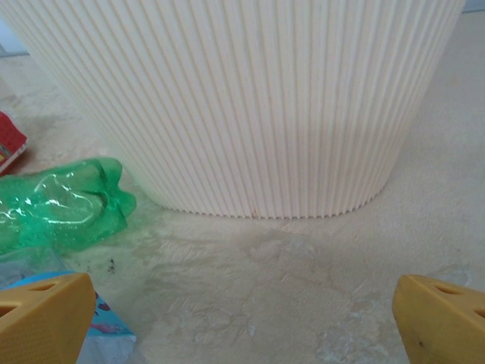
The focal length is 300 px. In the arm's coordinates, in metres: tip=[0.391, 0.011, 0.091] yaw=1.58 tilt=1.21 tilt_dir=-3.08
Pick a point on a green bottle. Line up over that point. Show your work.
Green bottle: at (60, 201)
Spot straight below the gripper: (265, 350)
Error right in the image ≈ -0.111 m
Error up in the image ≈ 0.067 m
Image right, in the arm's axes = (cos(yaw), sin(yaw)) = (cos(1.58), sin(1.58)) = (-0.009, 1.000)
Image up, in the arm's axes = (-sin(yaw), cos(yaw)) = (-1.000, -0.009)
Move = error right × image right + error up × image up = -0.111 × (-0.009, 1.000) + 0.067 × (-1.000, -0.009) = (-0.066, -0.112) m
New position = tip + move = (0.391, 0.011) + (-0.066, -0.112) = (0.325, -0.101) m
Distance to move = √((-0.066)² + (-0.112)²) = 0.130 m
Lined up before moving (within 0.02 m)? 0.130 ≥ 0.02, so no
